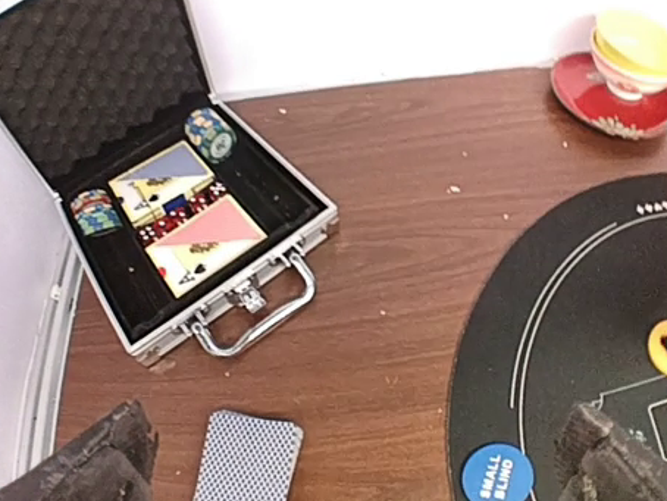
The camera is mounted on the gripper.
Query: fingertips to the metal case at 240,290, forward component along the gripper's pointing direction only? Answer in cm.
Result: 24.0
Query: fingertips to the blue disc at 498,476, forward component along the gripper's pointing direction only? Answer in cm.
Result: 11.4
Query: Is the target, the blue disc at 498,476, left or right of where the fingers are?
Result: right
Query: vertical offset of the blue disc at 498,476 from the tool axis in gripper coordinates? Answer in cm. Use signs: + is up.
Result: -20.7
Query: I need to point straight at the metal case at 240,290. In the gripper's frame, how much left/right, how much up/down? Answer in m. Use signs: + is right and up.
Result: (-0.088, -0.140)
